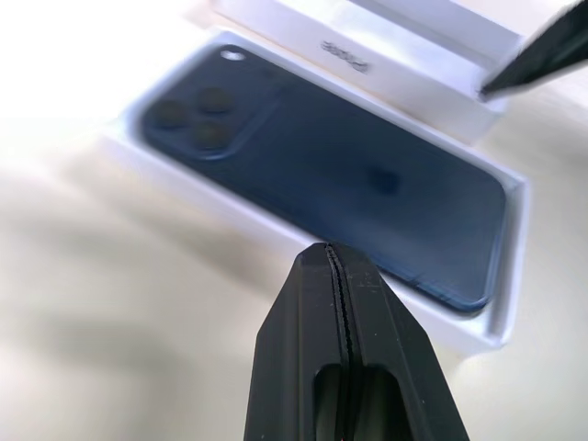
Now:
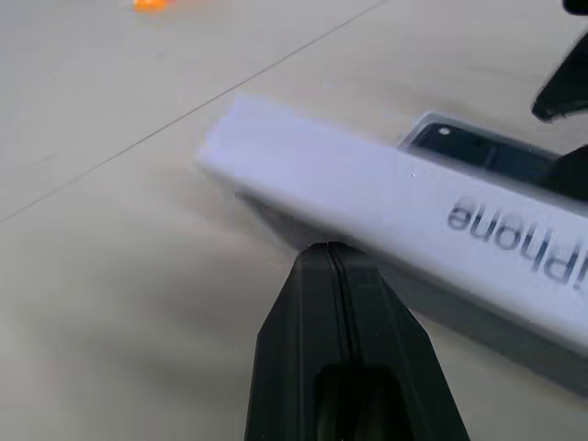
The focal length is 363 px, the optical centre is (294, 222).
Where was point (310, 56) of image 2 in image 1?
out of view
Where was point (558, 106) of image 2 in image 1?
moved
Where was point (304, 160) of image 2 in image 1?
out of view
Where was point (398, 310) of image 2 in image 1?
on the gripper
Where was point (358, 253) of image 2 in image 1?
on the gripper
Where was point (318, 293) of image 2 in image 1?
on the gripper
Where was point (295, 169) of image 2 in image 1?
out of view
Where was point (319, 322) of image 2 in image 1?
on the gripper
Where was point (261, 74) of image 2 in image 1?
out of view
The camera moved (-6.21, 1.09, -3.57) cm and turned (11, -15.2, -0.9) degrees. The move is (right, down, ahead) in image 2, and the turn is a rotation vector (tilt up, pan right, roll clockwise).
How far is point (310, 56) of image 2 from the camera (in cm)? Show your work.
Match in image 1: out of view, so can't triangulate
Depth by eye: about 32.1 cm
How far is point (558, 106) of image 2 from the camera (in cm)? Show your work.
Match in image 1: it moved, so can't triangulate
Depth by eye: about 13.7 cm
